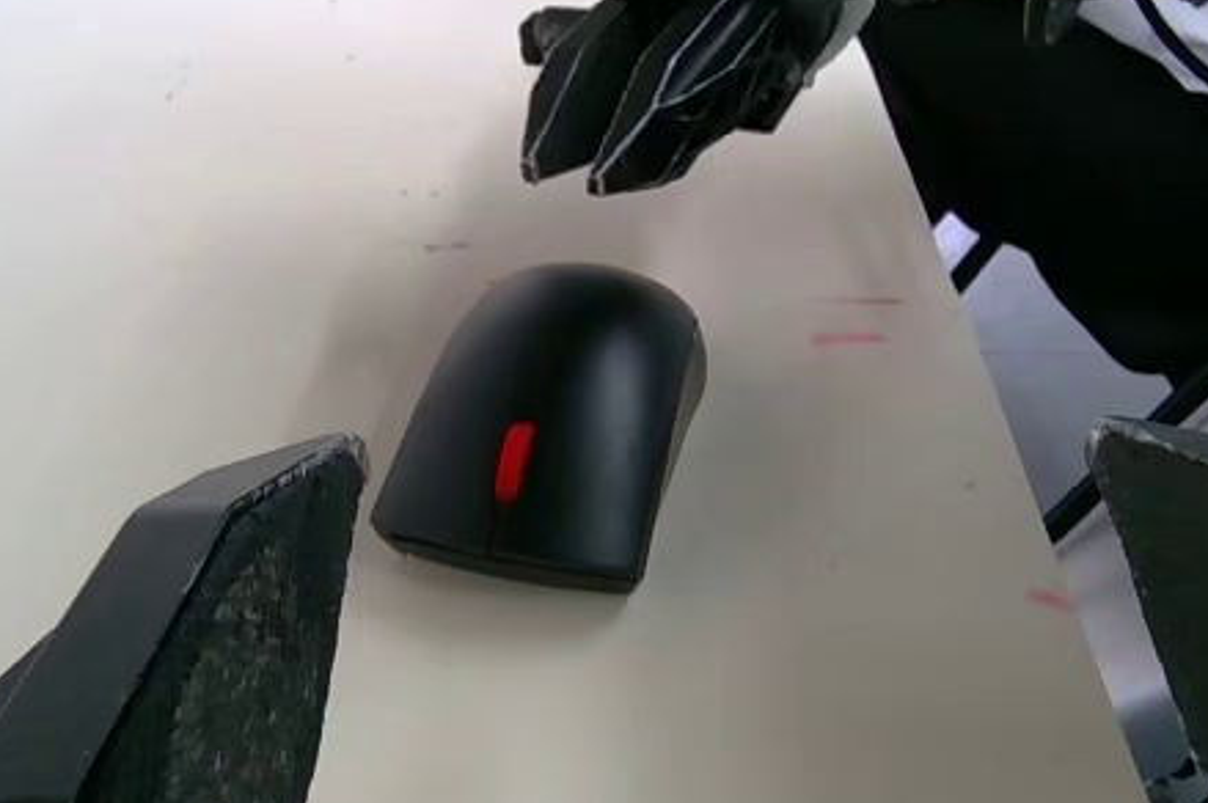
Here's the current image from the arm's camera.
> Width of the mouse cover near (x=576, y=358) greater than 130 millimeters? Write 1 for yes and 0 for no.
0
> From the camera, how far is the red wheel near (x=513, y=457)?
Its depth is about 22.2 centimeters.
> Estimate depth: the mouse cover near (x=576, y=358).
24.0 centimeters or so.
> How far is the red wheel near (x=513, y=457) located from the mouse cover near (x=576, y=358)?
It comes to 3.0 centimeters.
